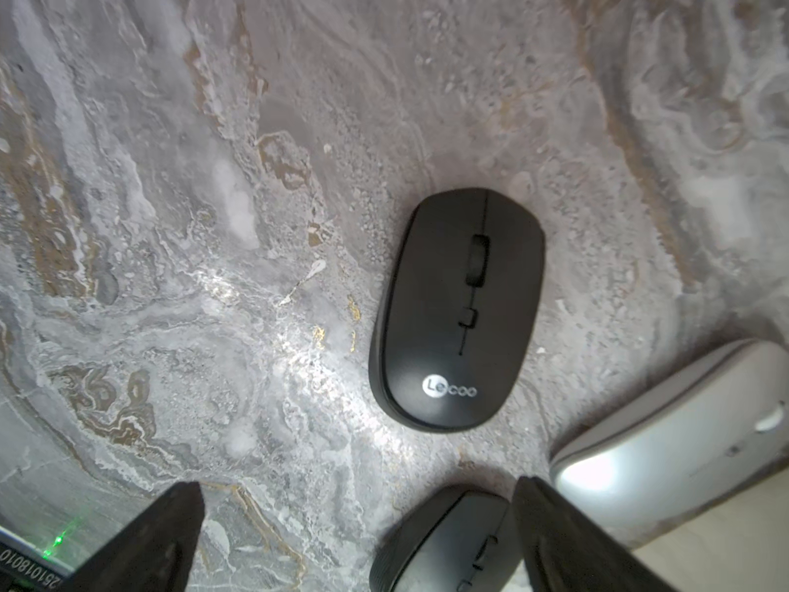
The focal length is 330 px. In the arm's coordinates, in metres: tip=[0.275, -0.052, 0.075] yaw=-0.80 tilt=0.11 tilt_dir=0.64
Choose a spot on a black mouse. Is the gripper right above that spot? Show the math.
Black mouse: at (445, 543)
Spot straight below the gripper: (354, 365)
Error right in the image ≈ 0.045 m
Error up in the image ≈ -0.084 m
Image right, in the arm's axes = (cos(yaw), sin(yaw)) = (cos(-0.80), sin(-0.80)) = (0.697, -0.717)
Image up, in the arm's axes = (-sin(yaw), cos(yaw)) = (0.717, 0.697)
Move = error right · image right + error up · image up = 0.045 · (0.697, -0.717) + (-0.084) · (0.717, 0.697) = (-0.029, -0.091) m
Target = tip + move = (0.275, -0.052) + (-0.029, -0.091) = (0.246, -0.143) m
Distance to move = √((-0.029)² + (-0.091)²) = 0.096 m
Lined up (within 0.02 m)? 0.096 ≥ 0.02, so no
